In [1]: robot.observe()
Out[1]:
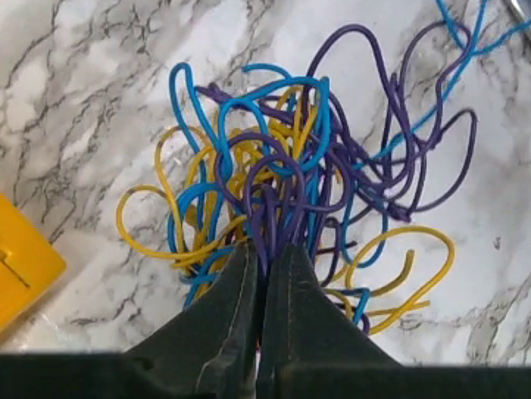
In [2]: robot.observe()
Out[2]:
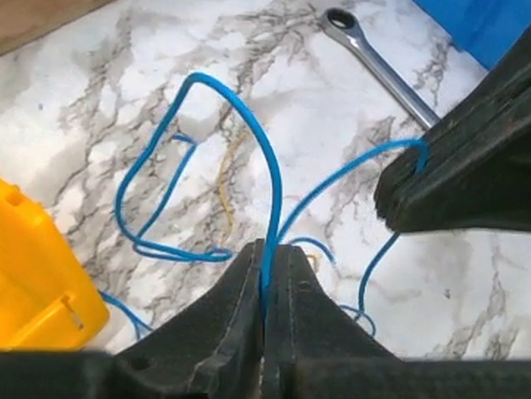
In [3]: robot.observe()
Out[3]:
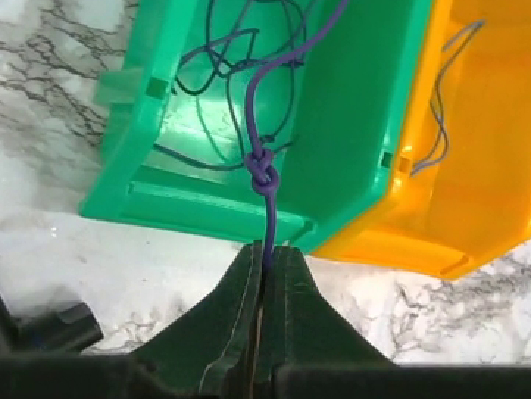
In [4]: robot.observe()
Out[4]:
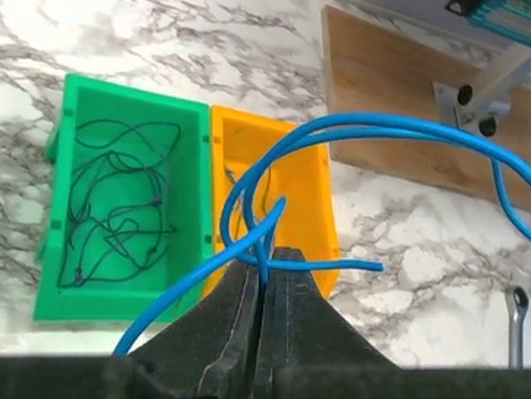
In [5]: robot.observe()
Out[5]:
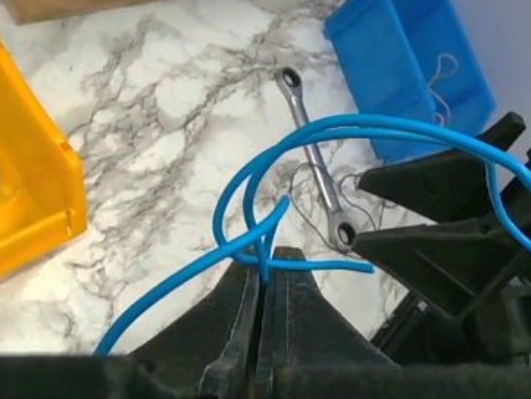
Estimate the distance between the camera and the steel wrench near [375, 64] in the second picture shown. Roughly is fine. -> Close to 48 cm.
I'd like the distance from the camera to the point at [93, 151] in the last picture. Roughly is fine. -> I'd say 53 cm.
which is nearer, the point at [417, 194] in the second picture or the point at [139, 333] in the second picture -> The point at [417, 194] in the second picture is closer to the camera.
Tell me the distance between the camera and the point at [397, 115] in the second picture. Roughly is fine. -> It's 46 cm away.
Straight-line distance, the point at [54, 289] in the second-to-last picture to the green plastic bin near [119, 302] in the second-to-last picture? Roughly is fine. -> ~5 cm
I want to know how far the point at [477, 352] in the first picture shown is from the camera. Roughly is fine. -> Maybe 29 cm.
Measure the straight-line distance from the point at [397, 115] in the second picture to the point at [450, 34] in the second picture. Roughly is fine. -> 14 cm
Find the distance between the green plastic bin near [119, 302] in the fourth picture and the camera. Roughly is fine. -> Approximately 44 cm.
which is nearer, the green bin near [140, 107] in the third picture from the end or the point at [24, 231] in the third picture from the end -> The green bin near [140, 107] in the third picture from the end, by the look of it.
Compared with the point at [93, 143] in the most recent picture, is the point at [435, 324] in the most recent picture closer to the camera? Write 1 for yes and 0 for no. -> 0
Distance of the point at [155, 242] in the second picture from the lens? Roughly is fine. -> It's about 35 cm away.
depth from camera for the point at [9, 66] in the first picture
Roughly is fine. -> Close to 26 cm.
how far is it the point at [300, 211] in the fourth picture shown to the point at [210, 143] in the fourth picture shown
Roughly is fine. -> That's roughly 12 cm.
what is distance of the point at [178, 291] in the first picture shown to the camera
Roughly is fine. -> That's 26 cm.
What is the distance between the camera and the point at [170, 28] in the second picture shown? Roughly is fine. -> I'd estimate 46 cm.
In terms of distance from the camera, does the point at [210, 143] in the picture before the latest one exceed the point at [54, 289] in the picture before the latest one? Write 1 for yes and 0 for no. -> 1
